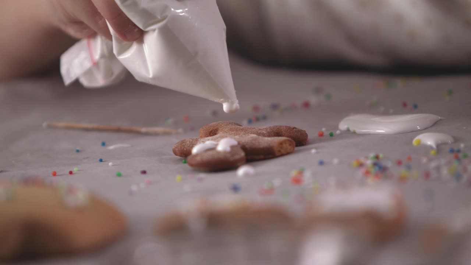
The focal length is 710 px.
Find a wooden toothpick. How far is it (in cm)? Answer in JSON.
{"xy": [114, 127], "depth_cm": 33.1}
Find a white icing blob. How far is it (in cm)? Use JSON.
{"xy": [388, 123], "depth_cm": 28.1}
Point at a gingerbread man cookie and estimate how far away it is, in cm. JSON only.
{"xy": [238, 145], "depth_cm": 25.5}
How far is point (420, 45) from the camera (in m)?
0.41
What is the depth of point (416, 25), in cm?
40.2
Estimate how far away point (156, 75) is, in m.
0.27
